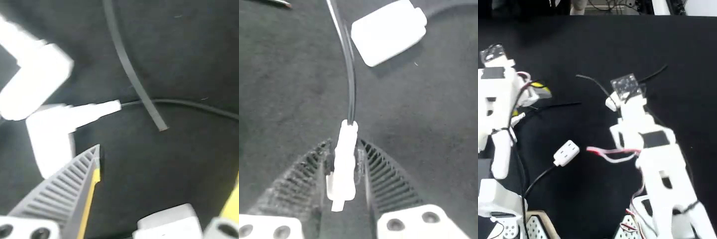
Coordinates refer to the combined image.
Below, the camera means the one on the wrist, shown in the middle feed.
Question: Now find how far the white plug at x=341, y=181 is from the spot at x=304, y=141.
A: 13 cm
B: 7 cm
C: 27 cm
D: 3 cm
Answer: B

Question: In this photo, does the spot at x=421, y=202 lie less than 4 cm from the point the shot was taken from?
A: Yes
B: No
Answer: B

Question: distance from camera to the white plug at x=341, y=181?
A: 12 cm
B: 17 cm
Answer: A

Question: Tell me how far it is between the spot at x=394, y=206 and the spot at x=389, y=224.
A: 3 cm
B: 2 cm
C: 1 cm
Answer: C

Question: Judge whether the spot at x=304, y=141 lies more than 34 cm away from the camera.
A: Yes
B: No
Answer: B

